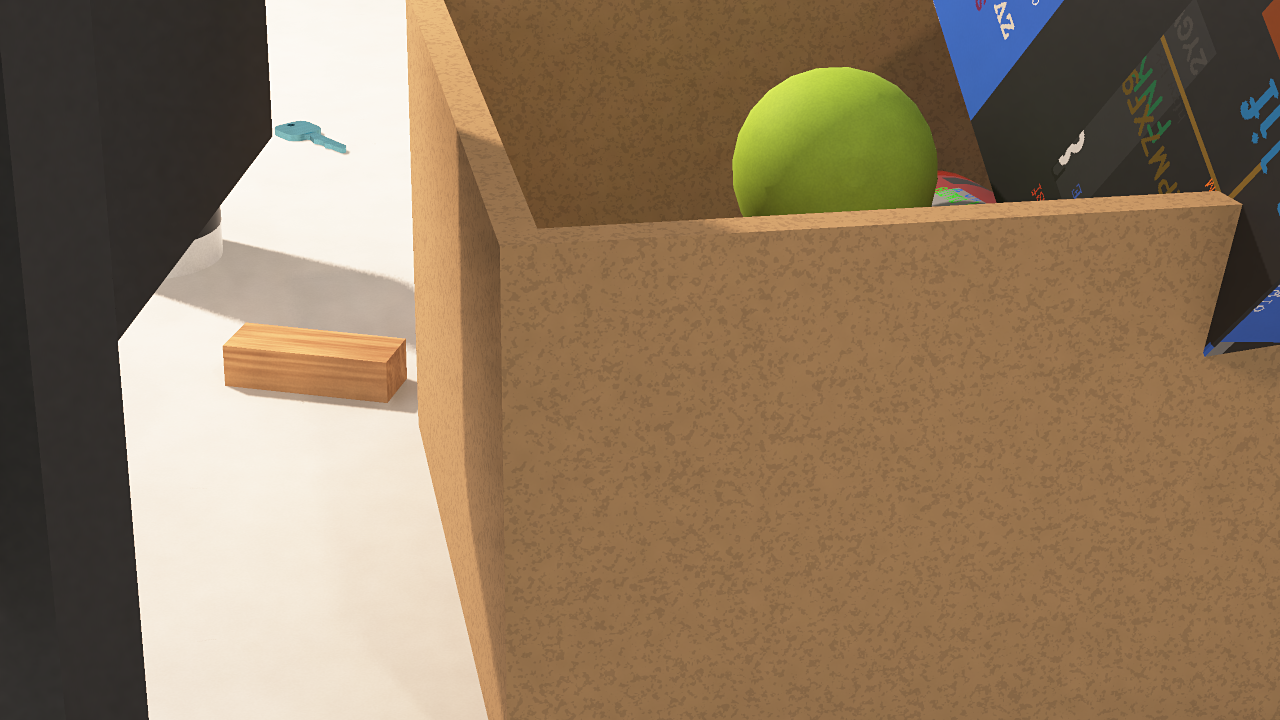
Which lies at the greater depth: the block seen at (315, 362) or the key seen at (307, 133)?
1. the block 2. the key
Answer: 2
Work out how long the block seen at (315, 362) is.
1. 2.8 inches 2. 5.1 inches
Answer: 1
